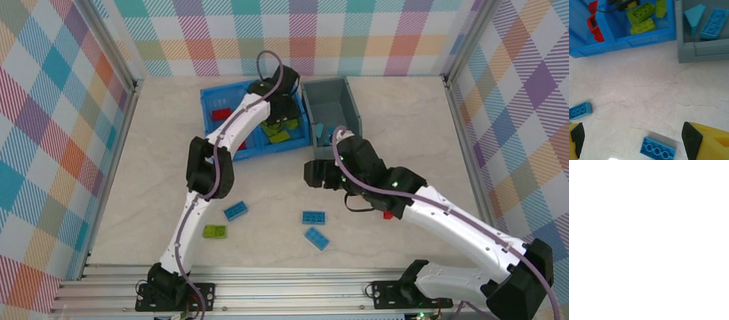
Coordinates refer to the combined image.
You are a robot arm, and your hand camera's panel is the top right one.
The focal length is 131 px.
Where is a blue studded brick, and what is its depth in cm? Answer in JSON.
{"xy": [658, 148], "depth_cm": 25.0}
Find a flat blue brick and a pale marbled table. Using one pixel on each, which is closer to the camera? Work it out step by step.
Flat blue brick: pixel (717, 21), depth ≈ 26.7 cm
Pale marbled table: pixel (635, 83), depth ≈ 32.9 cm
Depths: 26.7 < 32.9
Closer: flat blue brick
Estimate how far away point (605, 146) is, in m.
0.31
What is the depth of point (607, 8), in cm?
29.3
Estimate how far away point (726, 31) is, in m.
0.28
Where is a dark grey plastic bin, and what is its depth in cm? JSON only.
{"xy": [705, 51], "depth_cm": 23.6}
